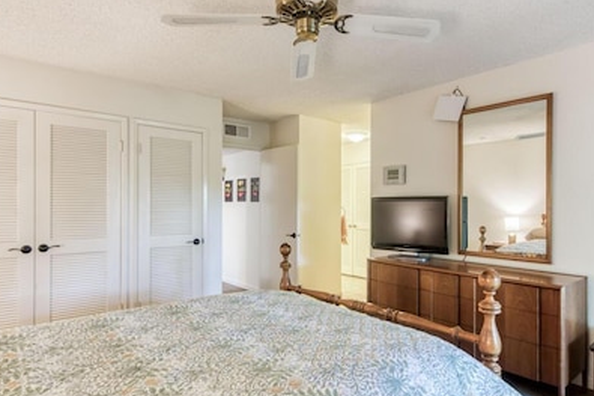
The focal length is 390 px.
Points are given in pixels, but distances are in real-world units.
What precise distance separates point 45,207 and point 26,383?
2517mm

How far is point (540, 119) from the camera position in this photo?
283 cm

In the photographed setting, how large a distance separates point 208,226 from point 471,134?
9.22 feet

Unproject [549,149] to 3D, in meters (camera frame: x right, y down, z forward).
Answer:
(1.89, -0.36, 2.76)

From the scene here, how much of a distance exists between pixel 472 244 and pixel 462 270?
443 mm

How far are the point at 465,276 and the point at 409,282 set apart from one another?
535mm

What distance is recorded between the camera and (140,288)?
12.9 feet

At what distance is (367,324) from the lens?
182 cm

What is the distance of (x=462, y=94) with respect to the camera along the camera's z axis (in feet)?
11.1

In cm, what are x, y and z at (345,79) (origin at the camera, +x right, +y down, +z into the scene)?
(45, -105, 350)

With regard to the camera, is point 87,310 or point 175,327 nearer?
point 175,327

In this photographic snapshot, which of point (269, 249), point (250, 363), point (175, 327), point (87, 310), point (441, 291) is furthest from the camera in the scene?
point (269, 249)

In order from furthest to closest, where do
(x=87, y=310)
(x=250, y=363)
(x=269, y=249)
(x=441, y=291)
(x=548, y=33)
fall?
(x=269, y=249) > (x=87, y=310) > (x=441, y=291) > (x=548, y=33) > (x=250, y=363)

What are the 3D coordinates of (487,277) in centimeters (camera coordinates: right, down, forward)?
(81, 34, 157)

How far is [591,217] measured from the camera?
2.54 m

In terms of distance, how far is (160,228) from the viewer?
4056 millimetres

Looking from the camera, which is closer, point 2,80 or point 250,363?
point 250,363

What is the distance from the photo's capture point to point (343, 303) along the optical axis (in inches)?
87.4

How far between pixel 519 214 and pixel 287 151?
2.88m

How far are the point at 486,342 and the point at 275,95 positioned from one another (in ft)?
10.6

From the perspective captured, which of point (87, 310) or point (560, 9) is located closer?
point (560, 9)

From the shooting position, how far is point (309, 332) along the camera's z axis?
5.71 ft

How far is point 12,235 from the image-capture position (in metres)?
3.38
